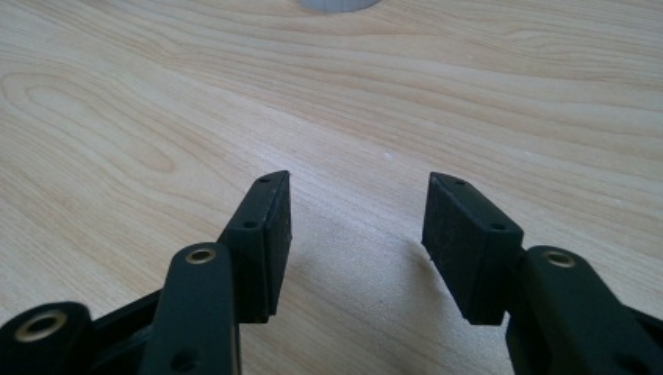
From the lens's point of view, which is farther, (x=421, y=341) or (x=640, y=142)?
(x=640, y=142)

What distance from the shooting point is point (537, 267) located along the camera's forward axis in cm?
6.3

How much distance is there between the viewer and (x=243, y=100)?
0.159 m

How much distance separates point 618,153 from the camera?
0.133 meters

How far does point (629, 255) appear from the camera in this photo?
0.111 metres

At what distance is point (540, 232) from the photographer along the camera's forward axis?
4.59 inches

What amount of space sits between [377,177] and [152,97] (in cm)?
11.5

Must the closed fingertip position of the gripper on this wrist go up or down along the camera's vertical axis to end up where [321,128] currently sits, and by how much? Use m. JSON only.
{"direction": "up", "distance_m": 0.032}

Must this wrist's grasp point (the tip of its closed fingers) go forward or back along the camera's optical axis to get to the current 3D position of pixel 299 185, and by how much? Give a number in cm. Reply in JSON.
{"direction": "forward", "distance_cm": 1.9}

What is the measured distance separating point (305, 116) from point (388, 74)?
0.048m

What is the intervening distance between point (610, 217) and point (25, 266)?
204 millimetres

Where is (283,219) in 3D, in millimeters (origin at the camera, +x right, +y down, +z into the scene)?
(-12, 9, 90)

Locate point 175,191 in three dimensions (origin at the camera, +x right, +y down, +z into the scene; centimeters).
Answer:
(-6.0, 0.2, 13.2)

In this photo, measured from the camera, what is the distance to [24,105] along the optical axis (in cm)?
16.4

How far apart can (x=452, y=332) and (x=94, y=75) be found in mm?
202

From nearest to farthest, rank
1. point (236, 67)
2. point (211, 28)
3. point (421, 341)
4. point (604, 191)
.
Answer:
point (421, 341), point (604, 191), point (236, 67), point (211, 28)

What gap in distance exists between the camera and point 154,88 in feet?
0.547

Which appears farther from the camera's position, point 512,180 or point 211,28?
point 211,28

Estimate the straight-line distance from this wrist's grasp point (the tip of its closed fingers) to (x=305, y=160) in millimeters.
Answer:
36

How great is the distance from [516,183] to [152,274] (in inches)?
5.29

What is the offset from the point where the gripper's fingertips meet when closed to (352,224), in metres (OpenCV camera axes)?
(-0.001, 0.007, 0.009)

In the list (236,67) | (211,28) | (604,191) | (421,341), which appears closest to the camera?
(421,341)

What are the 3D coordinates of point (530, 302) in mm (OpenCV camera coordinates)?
(36, 21, 61)

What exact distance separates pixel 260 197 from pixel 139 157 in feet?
0.287

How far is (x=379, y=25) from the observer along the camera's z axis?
0.188 meters

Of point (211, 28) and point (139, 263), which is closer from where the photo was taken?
point (139, 263)

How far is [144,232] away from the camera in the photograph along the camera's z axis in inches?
4.84
